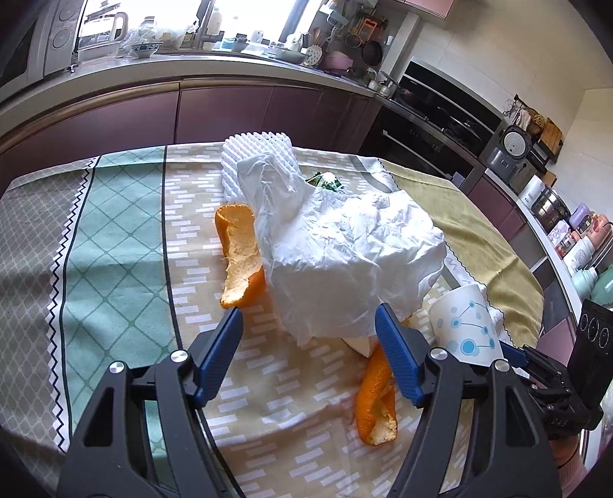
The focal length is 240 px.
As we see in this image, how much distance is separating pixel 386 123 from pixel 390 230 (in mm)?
1606

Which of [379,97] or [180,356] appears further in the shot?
[379,97]

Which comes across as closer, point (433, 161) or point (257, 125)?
point (257, 125)

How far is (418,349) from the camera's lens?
3.11 inches

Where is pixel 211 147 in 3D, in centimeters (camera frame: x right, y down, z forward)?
(-11.5, -11.7, 24.2)

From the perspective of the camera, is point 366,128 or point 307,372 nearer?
point 307,372

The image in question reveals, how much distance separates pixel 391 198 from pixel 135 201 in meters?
0.223

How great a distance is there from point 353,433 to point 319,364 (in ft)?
0.167

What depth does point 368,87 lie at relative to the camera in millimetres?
1587

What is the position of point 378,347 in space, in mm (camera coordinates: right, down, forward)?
(43, 63, 134)

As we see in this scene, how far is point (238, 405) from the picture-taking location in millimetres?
100

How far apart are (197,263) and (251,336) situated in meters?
0.064

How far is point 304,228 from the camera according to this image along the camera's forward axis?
0.463ft

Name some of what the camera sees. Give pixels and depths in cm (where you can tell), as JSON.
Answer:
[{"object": "green wrapper", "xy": [326, 182]}, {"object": "kitchen counter", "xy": [230, 73], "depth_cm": 46.2}, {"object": "white foam net", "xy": [255, 150]}, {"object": "patterned cloth", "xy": [115, 230], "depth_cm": 13.7}, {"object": "crumpled white plastic bag", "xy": [345, 249], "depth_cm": 13.1}]

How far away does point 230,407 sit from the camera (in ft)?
0.321

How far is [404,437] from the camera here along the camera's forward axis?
0.355ft

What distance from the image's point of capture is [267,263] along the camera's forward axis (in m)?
0.122

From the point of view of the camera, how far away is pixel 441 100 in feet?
4.692
